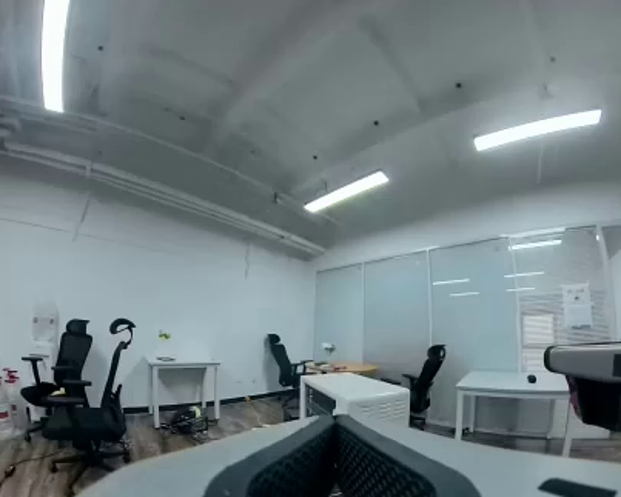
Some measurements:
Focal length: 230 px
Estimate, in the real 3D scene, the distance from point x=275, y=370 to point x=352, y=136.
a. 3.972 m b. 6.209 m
a. 3.972 m
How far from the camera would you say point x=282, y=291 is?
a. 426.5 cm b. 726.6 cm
a. 426.5 cm
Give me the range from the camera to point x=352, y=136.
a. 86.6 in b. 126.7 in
b. 126.7 in
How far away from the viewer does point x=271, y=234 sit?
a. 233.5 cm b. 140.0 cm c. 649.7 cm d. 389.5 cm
d. 389.5 cm
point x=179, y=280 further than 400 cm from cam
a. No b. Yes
a. No
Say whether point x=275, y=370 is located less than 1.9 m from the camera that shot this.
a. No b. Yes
a. No
